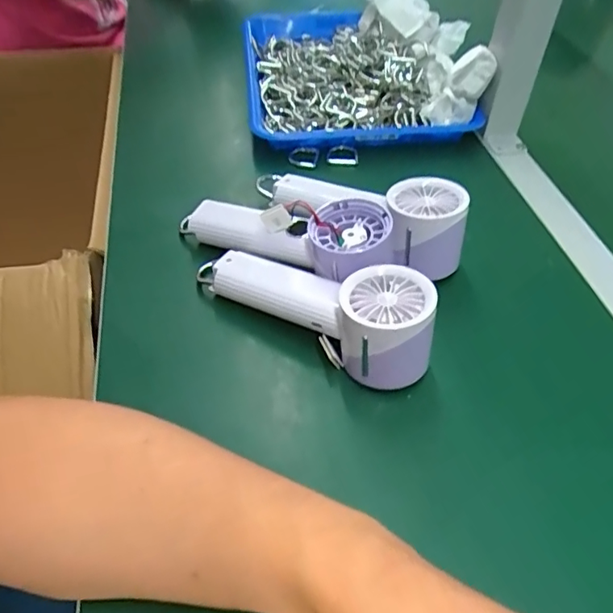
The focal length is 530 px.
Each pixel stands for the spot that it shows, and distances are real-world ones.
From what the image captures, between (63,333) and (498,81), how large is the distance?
1.584 ft

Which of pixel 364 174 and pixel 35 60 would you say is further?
pixel 35 60

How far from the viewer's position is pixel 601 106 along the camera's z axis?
36.13 inches

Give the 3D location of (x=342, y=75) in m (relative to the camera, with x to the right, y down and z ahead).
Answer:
(0.042, -0.272, 0.625)

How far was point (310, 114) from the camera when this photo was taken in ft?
1.904

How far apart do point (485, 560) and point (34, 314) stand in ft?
1.311

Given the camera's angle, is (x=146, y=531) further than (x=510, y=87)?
No

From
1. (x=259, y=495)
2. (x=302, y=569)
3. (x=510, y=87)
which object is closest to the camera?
(x=302, y=569)

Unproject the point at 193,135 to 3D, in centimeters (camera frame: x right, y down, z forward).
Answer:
(-20.0, -30.2, 93.5)

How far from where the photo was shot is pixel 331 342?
0.376m

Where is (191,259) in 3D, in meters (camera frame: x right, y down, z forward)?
(-0.102, -0.042, 0.470)

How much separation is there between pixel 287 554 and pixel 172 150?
0.864 meters

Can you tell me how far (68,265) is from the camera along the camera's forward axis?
472mm

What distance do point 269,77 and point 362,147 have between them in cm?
15.5

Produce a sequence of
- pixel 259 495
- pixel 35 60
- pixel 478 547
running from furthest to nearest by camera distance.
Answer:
pixel 35 60
pixel 478 547
pixel 259 495

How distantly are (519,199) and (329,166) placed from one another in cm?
19.2

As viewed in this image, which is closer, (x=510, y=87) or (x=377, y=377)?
(x=377, y=377)

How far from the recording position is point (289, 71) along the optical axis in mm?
620

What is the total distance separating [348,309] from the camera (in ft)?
1.119

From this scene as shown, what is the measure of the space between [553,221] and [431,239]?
0.538 feet

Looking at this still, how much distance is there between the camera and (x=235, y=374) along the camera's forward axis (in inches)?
15.42

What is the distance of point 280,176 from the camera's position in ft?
1.588

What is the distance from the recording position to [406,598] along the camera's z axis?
0.693 feet
